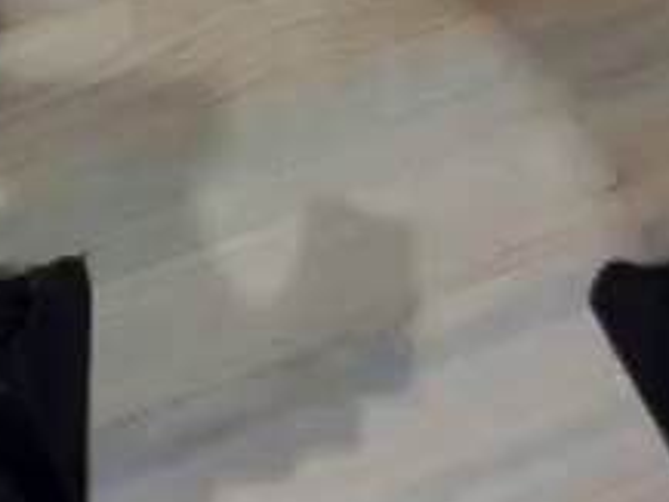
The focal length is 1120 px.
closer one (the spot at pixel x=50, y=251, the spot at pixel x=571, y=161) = The spot at pixel x=50, y=251.
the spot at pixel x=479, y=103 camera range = 16.6 in.
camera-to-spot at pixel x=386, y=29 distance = 16.1 in.
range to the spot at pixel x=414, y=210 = 16.3 in.
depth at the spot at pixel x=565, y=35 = 17.0 in.
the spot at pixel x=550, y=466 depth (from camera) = 17.2 in.
